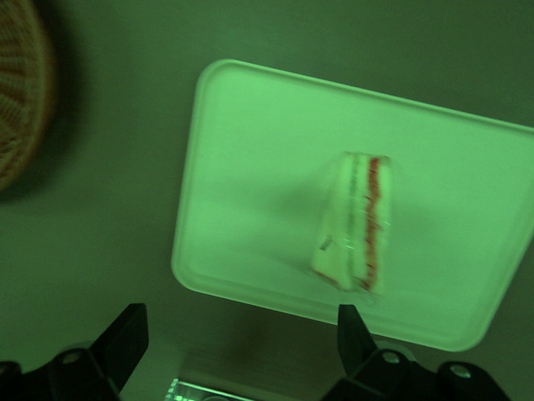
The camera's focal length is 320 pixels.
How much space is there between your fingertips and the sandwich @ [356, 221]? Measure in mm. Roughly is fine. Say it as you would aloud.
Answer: Two hundred twenty-five millimetres.
